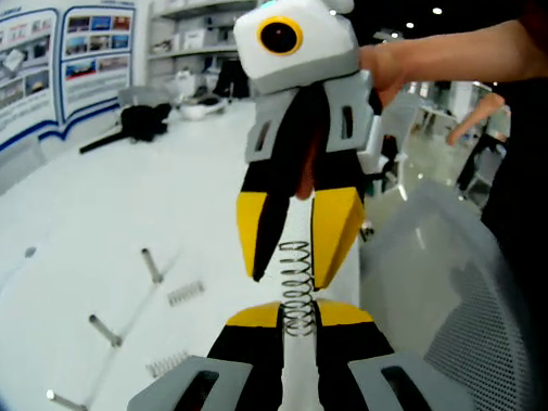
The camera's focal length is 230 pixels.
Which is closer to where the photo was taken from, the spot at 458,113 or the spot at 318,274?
Pretty sure it's the spot at 318,274.
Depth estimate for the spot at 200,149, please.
Close to 0.71 metres.
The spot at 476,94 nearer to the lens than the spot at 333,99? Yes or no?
No.
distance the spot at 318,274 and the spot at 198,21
roughly 3.65 metres
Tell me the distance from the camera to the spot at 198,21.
The depth is 2.36 metres.
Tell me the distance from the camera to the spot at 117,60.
Roughly 1.64 metres.
